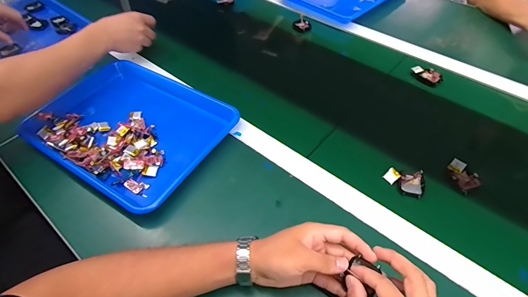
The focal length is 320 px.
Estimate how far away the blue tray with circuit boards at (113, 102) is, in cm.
57.4
